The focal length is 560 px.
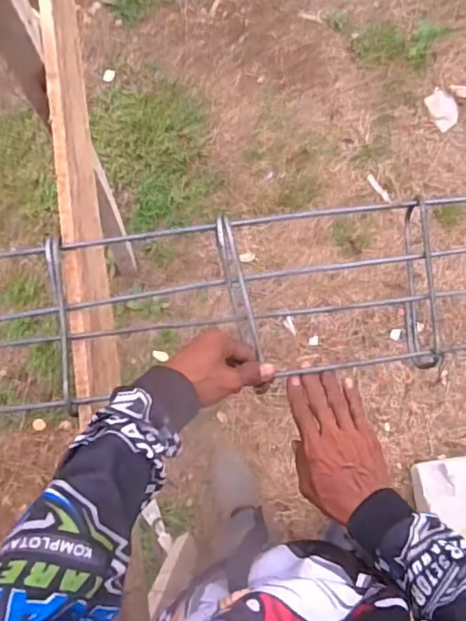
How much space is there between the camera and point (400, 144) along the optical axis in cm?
145.3

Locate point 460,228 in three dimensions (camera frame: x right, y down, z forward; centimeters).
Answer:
(57.8, -20.1, 137.0)

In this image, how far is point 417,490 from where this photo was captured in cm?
126.9

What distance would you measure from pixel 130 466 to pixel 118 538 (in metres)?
0.056

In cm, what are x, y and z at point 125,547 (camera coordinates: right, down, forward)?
(-8.1, 18.7, 43.6)

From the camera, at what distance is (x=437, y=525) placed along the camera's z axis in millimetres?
467

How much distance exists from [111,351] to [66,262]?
0.154m

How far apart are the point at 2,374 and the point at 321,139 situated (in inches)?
38.80

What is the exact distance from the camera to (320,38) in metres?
1.500

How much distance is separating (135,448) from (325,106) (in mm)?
1237

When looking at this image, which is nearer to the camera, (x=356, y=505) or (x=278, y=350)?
(x=356, y=505)

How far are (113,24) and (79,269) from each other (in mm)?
1160

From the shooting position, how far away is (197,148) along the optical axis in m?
1.486

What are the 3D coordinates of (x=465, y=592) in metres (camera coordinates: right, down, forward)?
(0.185, 0.225, 0.409)

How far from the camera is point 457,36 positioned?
146.5 cm

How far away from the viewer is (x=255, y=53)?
4.992 ft

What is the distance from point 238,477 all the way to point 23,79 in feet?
3.153

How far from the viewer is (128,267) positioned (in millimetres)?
1367

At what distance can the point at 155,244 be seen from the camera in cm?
144.8
